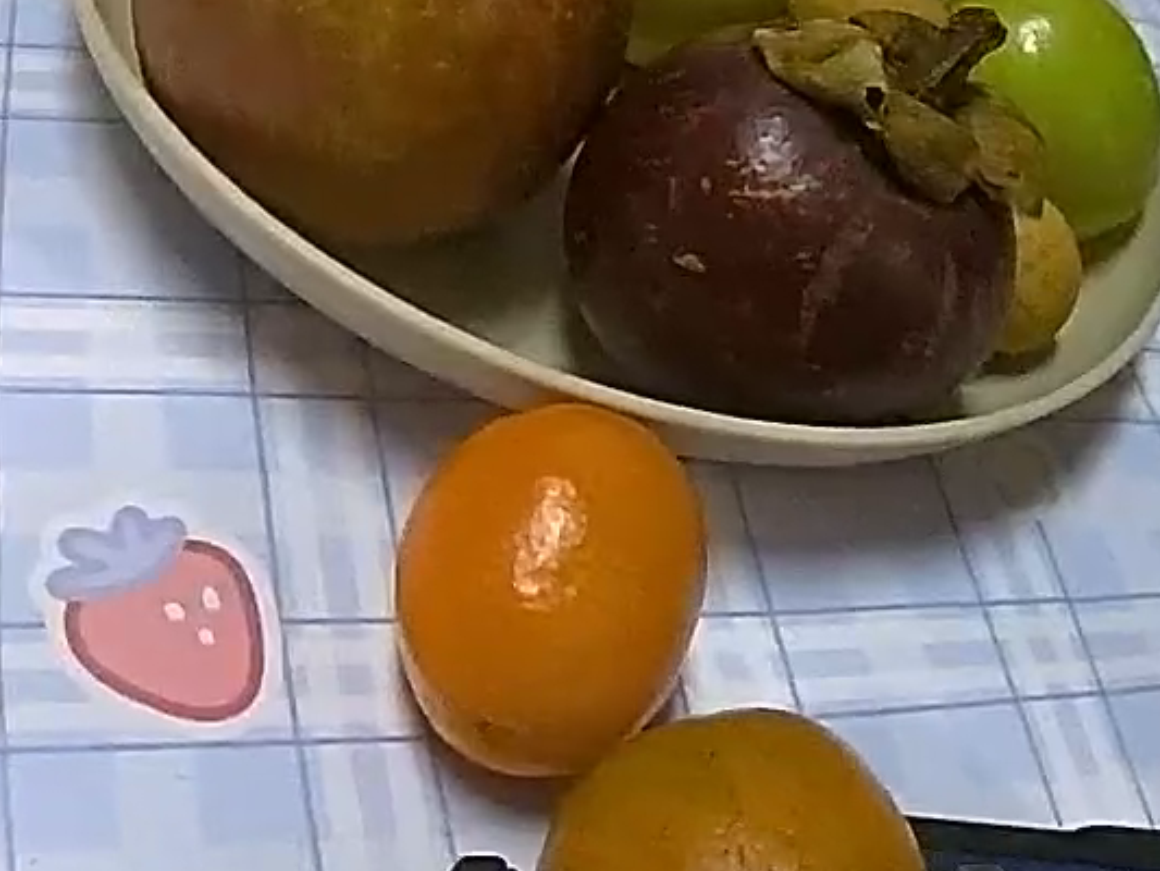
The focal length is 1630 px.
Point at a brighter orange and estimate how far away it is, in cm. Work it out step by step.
Location: (551, 584)
Opposite edges: (531, 780), (565, 407)
Apparent size = √((565 − 531)² + (780 − 407)²) = 375 px
Actual size ≈ 4.1 cm
Distance = focal length × actual size ÷ apparent size = 1630 × 4.1 ÷ 375 = 17.8 cm
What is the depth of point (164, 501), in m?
0.19
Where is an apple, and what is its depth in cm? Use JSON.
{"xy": [377, 3], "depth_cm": 17.5}
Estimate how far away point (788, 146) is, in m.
0.19
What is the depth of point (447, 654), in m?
0.17
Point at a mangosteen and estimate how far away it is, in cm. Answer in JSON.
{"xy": [786, 242], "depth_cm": 18.8}
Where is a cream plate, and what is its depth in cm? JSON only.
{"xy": [360, 295], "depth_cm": 18.5}
